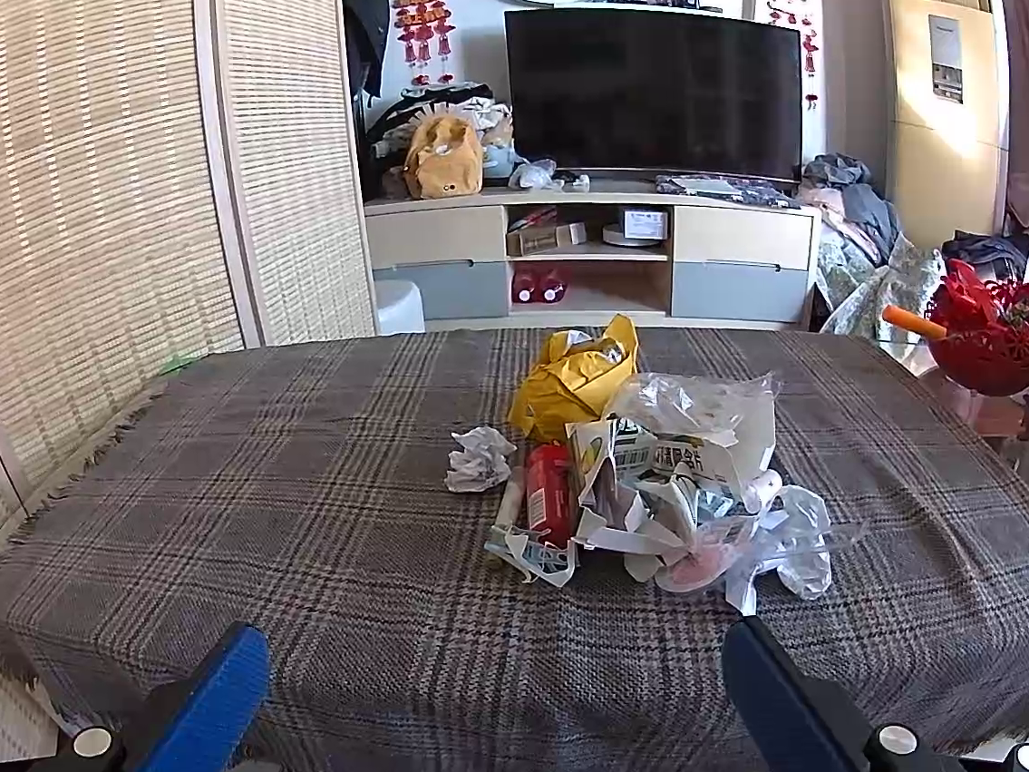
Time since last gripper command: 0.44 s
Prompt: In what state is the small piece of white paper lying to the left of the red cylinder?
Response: Crumpled

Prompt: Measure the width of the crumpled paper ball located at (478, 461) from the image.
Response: 4.6 centimeters.

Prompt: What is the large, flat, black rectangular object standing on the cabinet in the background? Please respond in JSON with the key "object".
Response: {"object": "television"}

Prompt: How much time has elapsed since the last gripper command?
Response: The time elapsed since the last gripper command is 0.44 s.

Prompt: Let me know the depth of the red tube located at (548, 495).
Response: 36.3 centimeters.

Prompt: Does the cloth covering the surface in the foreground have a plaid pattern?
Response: Yes, it does.

